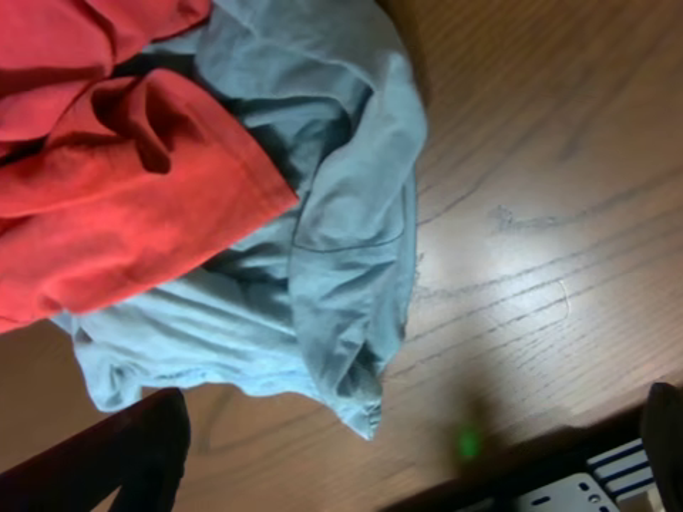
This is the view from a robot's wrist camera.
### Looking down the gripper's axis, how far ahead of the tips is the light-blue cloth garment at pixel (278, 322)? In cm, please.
17.0 centimetres.

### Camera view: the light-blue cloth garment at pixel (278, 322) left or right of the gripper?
Left.

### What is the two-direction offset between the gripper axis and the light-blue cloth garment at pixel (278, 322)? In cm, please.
Left: 8.3 centimetres; down: 8.5 centimetres.

